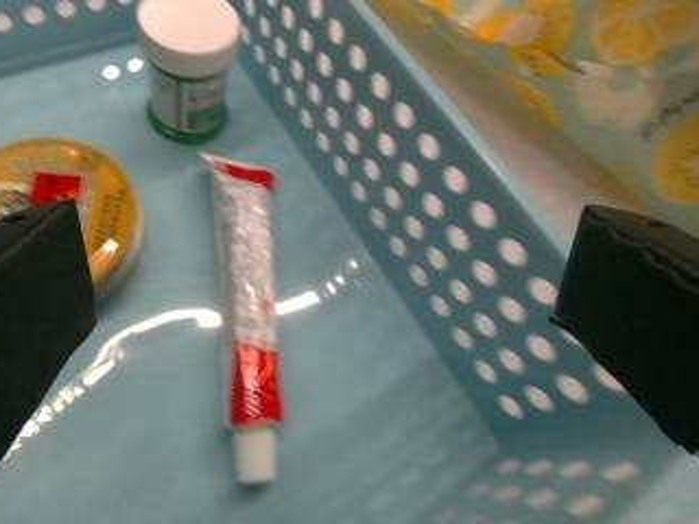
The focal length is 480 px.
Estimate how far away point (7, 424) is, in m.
0.06
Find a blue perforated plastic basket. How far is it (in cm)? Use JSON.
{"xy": [461, 422], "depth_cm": 19.0}
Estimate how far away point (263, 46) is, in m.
0.23
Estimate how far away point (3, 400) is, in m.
0.06
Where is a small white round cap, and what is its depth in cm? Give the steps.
Pixel: (256, 439)
Opposite edges: (253, 429), (257, 483)
Size in pixels = sqrt((257 - 253)^2 + (483 - 429)^2) = 54 px
Real size ≈ 1.8 cm
Distance = focal length * real size / size in pixels = 480 * 1.8 / 54 = 16.0 cm
